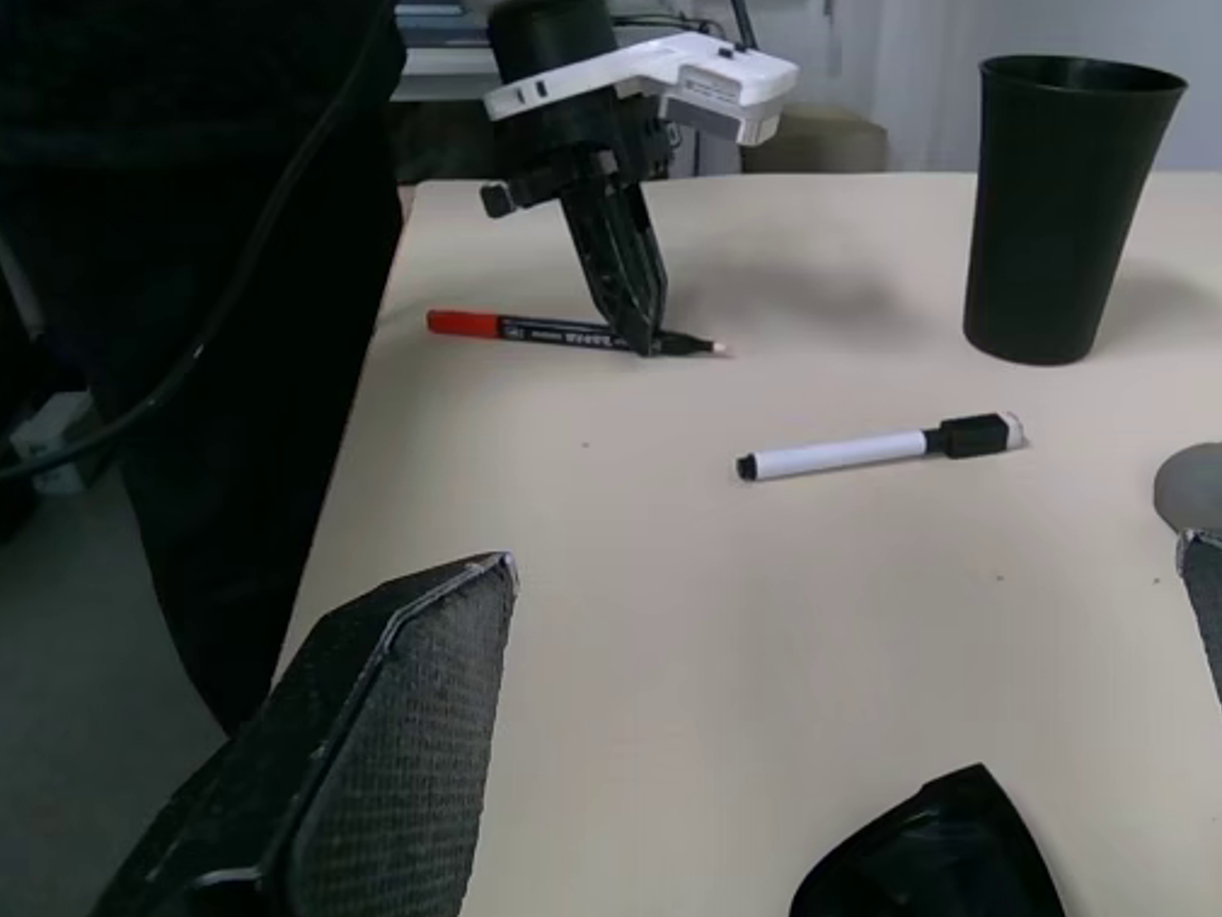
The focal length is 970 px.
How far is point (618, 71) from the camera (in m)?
0.36
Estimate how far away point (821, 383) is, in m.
0.41
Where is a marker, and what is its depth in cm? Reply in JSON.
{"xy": [976, 436], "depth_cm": 35.7}
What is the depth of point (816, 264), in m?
0.52
